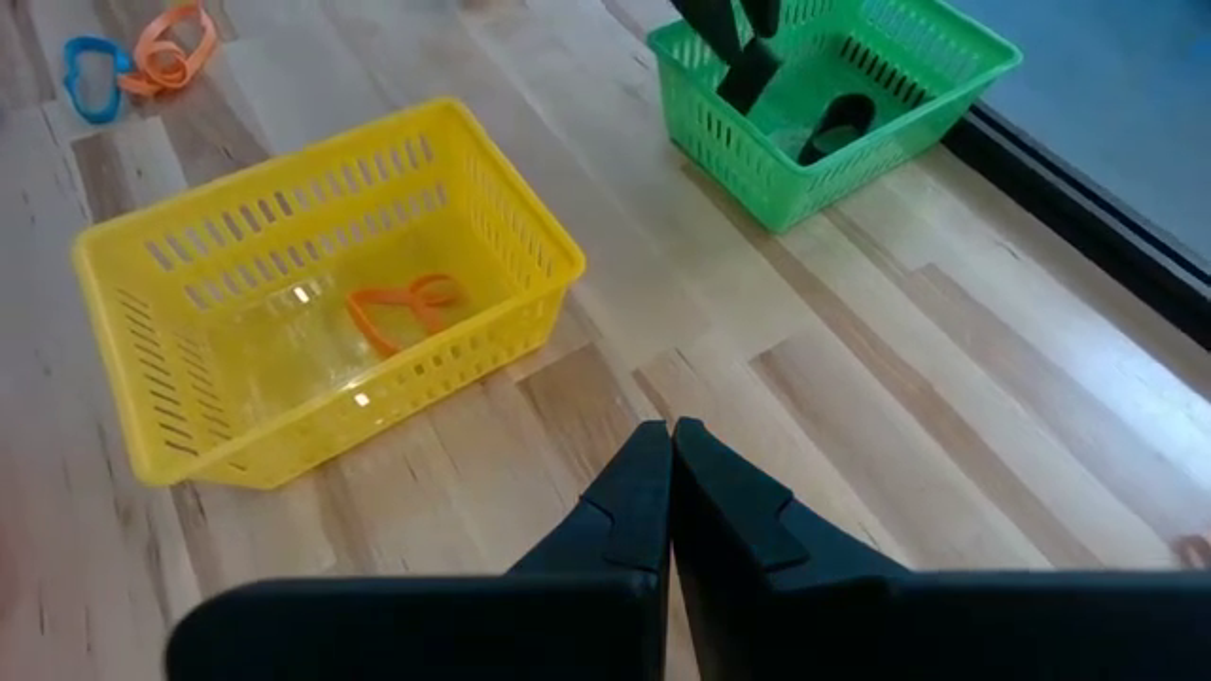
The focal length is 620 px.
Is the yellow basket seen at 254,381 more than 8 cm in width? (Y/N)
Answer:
Y
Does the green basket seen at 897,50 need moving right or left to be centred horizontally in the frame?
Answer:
left
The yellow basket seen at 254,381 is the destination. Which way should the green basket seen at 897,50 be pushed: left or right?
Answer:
left
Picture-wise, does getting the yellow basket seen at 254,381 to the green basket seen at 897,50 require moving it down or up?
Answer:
up
